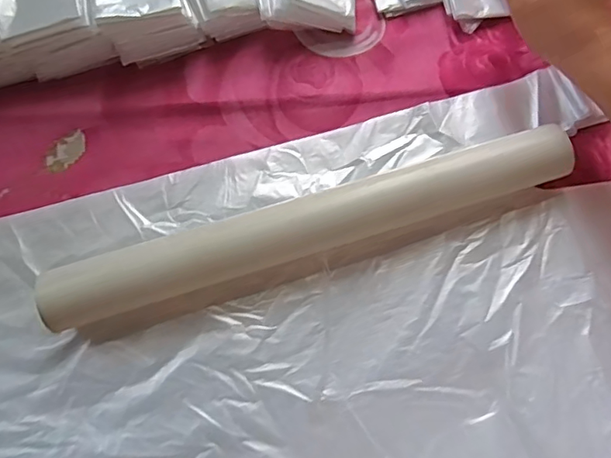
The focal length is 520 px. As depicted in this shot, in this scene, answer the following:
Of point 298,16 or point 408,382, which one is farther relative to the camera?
point 298,16

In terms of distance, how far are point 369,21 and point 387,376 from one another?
0.280 metres

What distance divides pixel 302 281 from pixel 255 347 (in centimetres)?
5.2

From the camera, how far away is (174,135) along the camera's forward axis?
0.407 metres

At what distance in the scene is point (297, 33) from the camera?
426 millimetres

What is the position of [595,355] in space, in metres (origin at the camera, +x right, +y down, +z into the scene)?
(0.190, 0.081, 0.342)

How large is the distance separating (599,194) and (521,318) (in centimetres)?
11.2

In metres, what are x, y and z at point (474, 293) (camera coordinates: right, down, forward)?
(0.116, 0.043, 0.357)

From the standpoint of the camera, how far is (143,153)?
40.6cm

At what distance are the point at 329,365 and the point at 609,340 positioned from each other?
0.606 ft

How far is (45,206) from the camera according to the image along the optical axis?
387 millimetres

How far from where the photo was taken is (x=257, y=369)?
0.354m

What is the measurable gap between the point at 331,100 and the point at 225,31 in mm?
104

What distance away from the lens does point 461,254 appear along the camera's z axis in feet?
1.195

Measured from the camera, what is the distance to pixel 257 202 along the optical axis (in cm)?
38.1

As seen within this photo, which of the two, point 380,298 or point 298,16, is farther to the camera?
point 298,16

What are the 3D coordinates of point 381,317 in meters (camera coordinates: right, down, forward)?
(0.052, 0.058, 0.359)

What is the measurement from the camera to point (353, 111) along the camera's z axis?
40.4 centimetres

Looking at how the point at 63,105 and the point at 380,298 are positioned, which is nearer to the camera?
the point at 380,298

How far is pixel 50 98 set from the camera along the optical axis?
416 mm

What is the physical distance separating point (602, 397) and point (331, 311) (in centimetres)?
18.0
